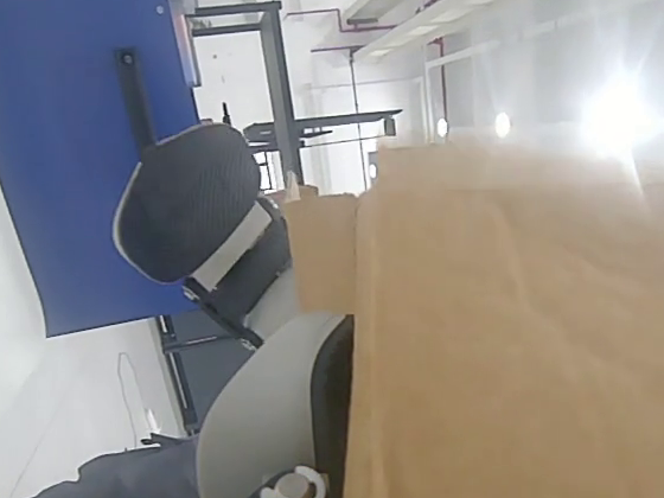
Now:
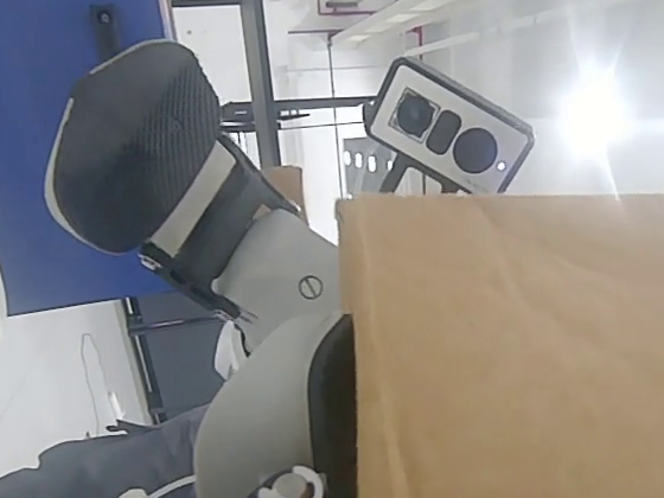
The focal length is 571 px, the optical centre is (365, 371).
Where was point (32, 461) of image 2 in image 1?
[72, 475]
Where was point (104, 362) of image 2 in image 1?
[141, 379]
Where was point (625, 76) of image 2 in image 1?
[650, 76]
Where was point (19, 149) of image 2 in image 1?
[53, 185]
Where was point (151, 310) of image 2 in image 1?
[183, 327]
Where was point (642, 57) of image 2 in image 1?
out of view
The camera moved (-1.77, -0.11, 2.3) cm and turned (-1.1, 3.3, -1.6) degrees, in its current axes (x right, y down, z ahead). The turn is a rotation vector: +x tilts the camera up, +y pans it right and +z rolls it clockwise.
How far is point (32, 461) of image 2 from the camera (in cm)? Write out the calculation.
Match in image 1: (72, 475)
Lens distortion: too large to triangulate
Depth: about 207.5 cm
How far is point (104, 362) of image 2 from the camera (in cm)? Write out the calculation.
Match in image 1: (141, 379)
Lens distortion: small
With the camera's turn undone = (141, 379) rotated by (1.1, -3.3, 1.6) degrees = (102, 361)
Shift in x = 102 - 104 = -2 px, too small to triangulate
Depth: about 351.3 cm
